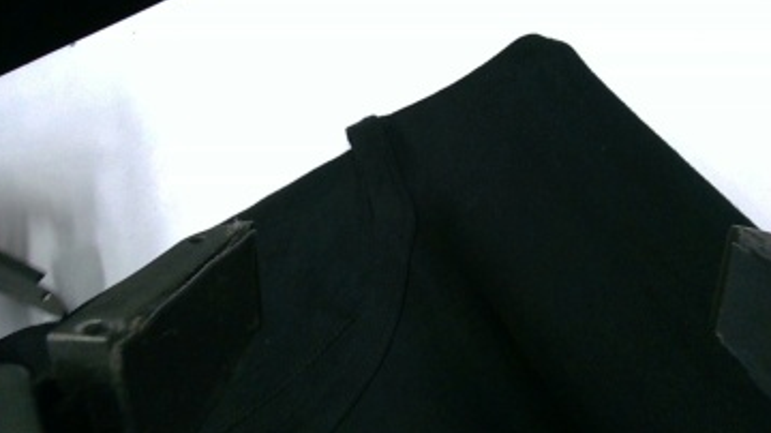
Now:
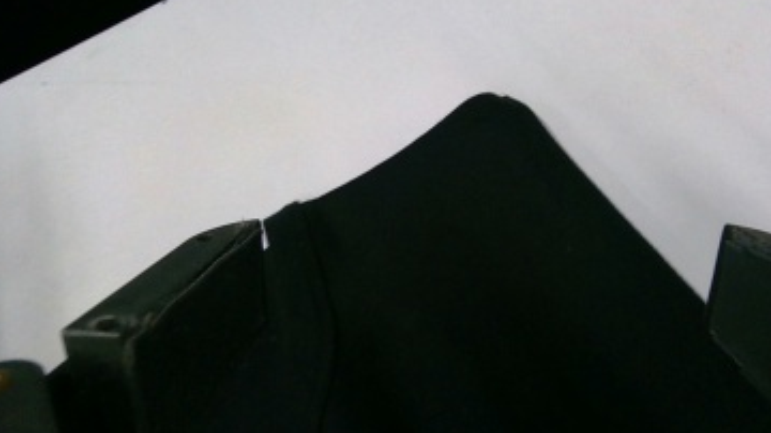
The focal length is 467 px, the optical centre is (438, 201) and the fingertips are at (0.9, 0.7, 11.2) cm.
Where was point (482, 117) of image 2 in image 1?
[531, 54]
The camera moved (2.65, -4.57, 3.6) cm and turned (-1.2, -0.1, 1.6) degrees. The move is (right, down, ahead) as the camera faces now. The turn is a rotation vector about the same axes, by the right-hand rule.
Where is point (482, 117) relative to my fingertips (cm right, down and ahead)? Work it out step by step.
Match in image 1: (531, 54)
Lens distortion: small
Corrected for the turn = (531, 54) rotated by (1.2, 0.1, -1.6) degrees = (528, 41)
Parallax in y = 41 - 117 = -76 px
Pixels from centre = 41 - 201 = -160 px
Depth = (focal length * move down - pixels from centre * move ahead) / parallax = (467 * (-4.57) - (-160) * 3.6) / (-76) = (-2134.19 - (-576)) / (-76) = -1558.19 / (-76) = 20.5 cm
Right of the camera = (x - centre x) * depth / focal length = (482 - 438) * 20.5 / 467 = 1.9 cm
Down from the camera = (y - centre y) * depth / focal length = (117 - 201) * 20.5 / 467 = -3.7 cm
Offset = (right, down, depth) - fingertips = (1.9, -3.7, 20.5) - (0.9, 0.7, 11.2) = (1.0, -4.4, 9.3) cm
If I closed now, would that point be between the fingertips? no
